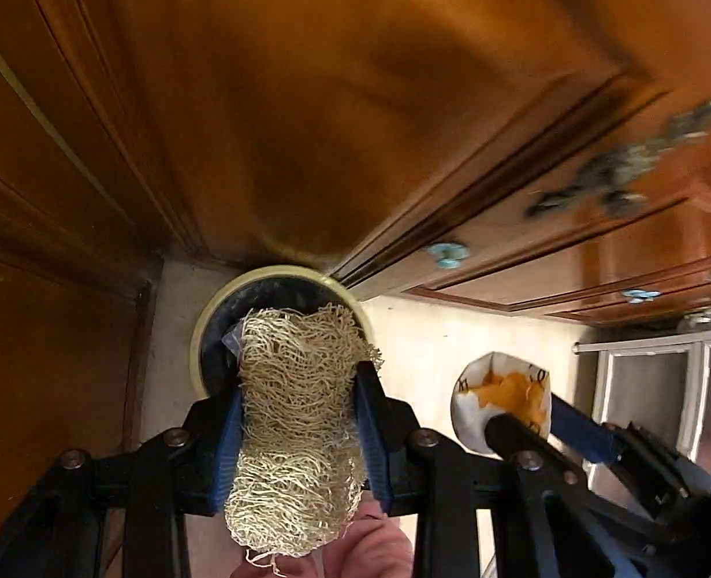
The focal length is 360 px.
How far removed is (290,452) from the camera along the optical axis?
11.4 centimetres

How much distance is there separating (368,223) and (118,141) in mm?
198

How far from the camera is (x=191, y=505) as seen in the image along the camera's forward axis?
0.197 ft

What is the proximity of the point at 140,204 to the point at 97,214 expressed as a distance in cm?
4.5

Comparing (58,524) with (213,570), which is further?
(213,570)

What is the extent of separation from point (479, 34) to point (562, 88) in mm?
42

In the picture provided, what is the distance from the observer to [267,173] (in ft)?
0.721

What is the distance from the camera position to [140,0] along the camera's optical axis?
7.7 centimetres

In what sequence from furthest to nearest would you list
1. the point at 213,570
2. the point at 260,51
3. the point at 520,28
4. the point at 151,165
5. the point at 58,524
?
the point at 213,570 > the point at 151,165 > the point at 260,51 > the point at 520,28 > the point at 58,524

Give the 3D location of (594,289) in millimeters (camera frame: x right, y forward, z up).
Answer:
(363, 450, -4)

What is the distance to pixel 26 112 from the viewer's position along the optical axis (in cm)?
11.8

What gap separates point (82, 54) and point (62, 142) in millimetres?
105

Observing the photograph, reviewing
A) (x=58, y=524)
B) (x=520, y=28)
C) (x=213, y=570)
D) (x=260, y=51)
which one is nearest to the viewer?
(x=58, y=524)

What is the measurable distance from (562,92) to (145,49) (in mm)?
169

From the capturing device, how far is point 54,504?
4.1cm

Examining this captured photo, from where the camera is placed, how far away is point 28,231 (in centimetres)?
16.1

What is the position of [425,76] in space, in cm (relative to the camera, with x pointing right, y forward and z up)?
(2.9, 11.7, 8.0)

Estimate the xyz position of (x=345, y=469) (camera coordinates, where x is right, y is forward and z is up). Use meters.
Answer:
(-0.002, 0.123, -0.068)

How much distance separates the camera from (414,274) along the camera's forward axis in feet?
1.377

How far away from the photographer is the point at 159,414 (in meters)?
0.556

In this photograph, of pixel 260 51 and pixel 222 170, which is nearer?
pixel 260 51

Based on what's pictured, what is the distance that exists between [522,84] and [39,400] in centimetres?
37.6
